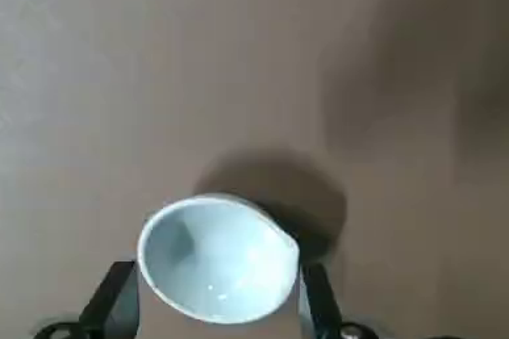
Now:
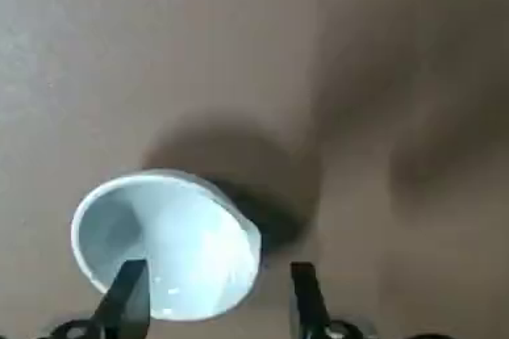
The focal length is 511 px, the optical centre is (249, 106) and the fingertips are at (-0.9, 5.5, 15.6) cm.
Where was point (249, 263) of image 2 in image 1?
[288, 271]
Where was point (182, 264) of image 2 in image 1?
[229, 274]
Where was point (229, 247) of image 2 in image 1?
[270, 257]
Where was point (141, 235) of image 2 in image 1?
[193, 250]
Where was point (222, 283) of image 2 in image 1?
[264, 289]
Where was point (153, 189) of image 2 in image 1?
[202, 210]
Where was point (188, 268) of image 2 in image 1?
[235, 277]
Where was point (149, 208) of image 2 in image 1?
[199, 226]
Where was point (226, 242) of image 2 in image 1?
[267, 253]
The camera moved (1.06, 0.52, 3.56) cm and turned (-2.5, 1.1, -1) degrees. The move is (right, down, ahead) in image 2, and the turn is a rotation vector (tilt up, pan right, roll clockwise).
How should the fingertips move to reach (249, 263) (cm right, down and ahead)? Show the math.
Match in image 1: (288, 271)
Lens distortion: small
Corrected for the turn = (288, 271) rotated by (2.5, -1.1, 1) degrees = (275, 247)
Disparity in x = 275 - 249 = 26 px
Pixels from centre = 275 - 249 = 26 px
Depth = (focal length * move right - pixels from centre * move ahead) / disparity = (511 * 1.06 - 26 * 3.56) / 26 = (541.66 - 92.56) / 26 = 449.1 / 26 = 17.3 cm
Right of the camera = (x - centre x) * depth / focal length = (249 - 249) * 17.3 / 511 = 0.0 cm
Down from the camera = (y - centre y) * depth / focal length = (263 - 106) * 17.3 / 511 = 5.3 cm
From the fingertips = (right, down, depth) - fingertips = (0.0, 5.3, 17.3) - (-0.9, 5.5, 15.6) = (0.9, -0.2, 1.7) cm
If I closed now, would that point be between the fingertips? no
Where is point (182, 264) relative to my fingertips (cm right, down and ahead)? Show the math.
Match in image 1: (229, 274)
Lens distortion: small
Corrected for the turn = (229, 274) rotated by (2.5, -1.1, 1) degrees = (217, 249)
Disparity in x = 217 - 182 = 35 px
Pixels from centre = 217 - 249 = -32 px
Depth = (focal length * move right - pixels from centre * move ahead) / disparity = (511 * 1.06 - (-32) * 3.56) / 35 = (541.66 - (-113.92)) / 35 = 655.58 / 35 = 18.7 cm
Right of the camera = (x - centre x) * depth / focal length = (182 - 249) * 18.7 / 511 = -2.5 cm
Down from the camera = (y - centre y) * depth / focal length = (264 - 106) * 18.7 / 511 = 5.8 cm
From the fingertips = (right, down, depth) - fingertips = (-2.5, 5.8, 18.7) - (-0.9, 5.5, 15.6) = (-1.6, 0.3, 3.1) cm
If I closed now, would that point be between the fingertips? no
